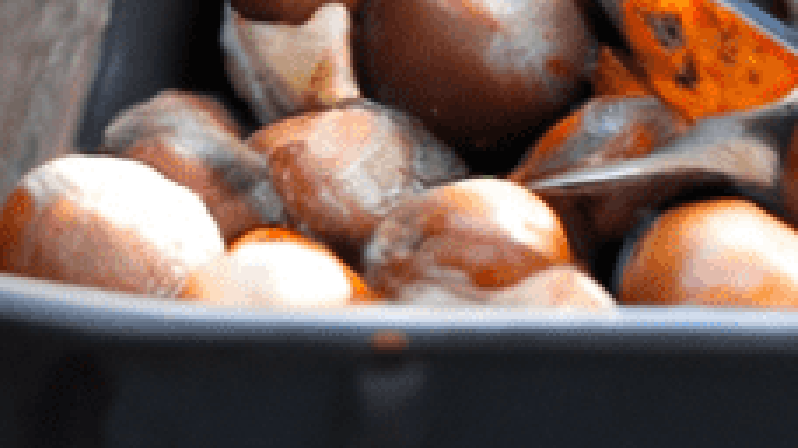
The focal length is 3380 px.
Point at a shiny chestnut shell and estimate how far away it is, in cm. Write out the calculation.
Position in the image: (477, 36)
Opposite edges: (355, 50), (589, 26)
Size in the image = √((589 − 355)² + (50 − 26)²) = 235 px
Physical size ≈ 2.4 cm
Depth = focal length × physical size ÷ size in the image = 3380 × 2.4 ÷ 235 = 34.5 cm
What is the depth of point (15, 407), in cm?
26.1
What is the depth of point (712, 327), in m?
0.256
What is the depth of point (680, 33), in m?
0.335
